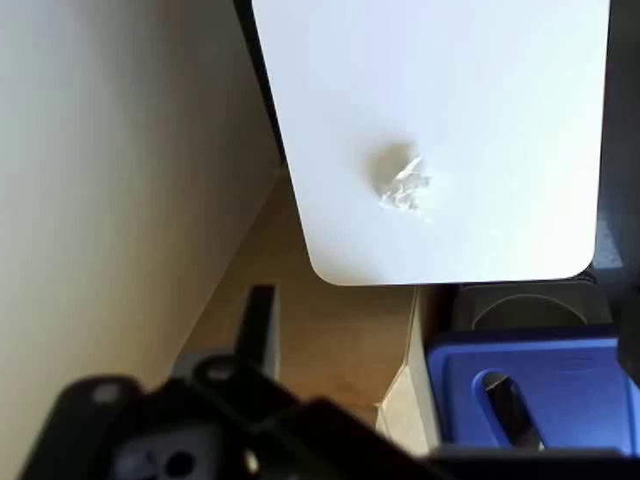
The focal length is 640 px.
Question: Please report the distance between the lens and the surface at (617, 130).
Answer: Its depth is about 1324 mm.

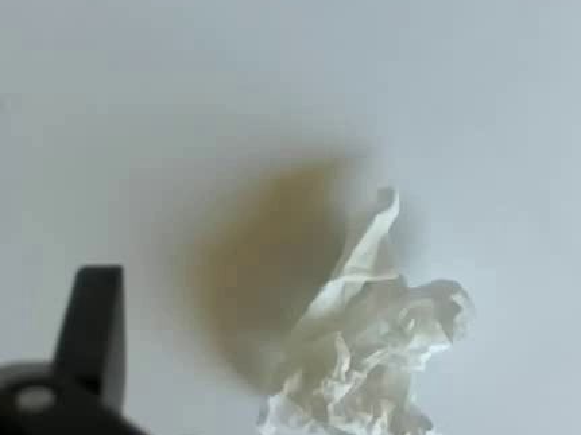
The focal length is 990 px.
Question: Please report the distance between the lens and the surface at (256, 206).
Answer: Its depth is about 278 mm.

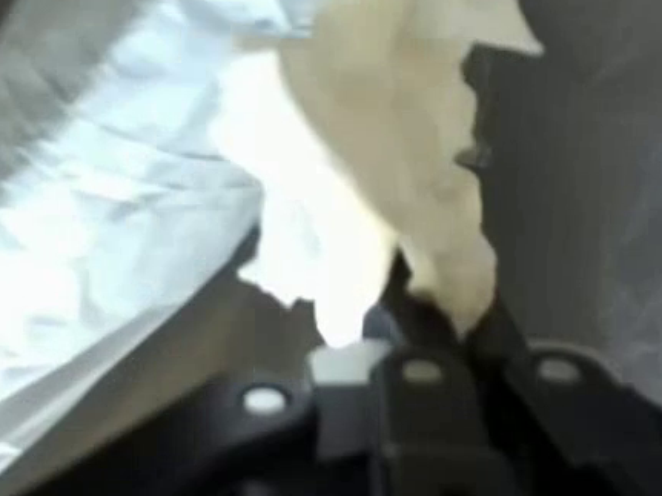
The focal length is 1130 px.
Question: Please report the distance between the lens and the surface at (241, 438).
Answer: Its depth is about 114 mm.

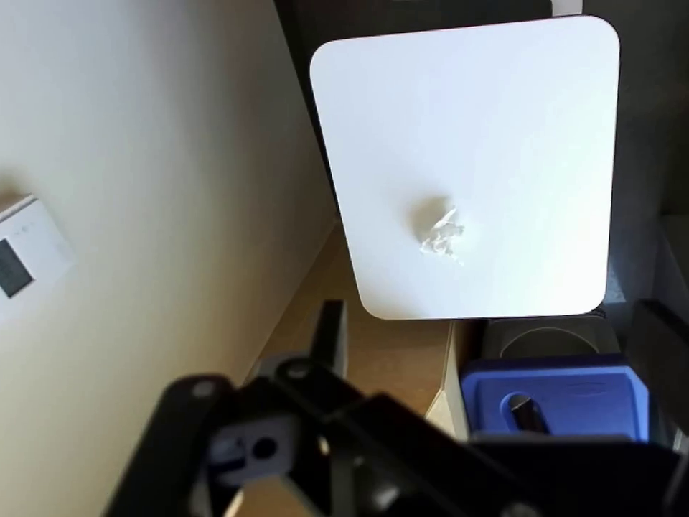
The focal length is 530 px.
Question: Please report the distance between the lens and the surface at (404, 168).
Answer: Its depth is about 681 mm.

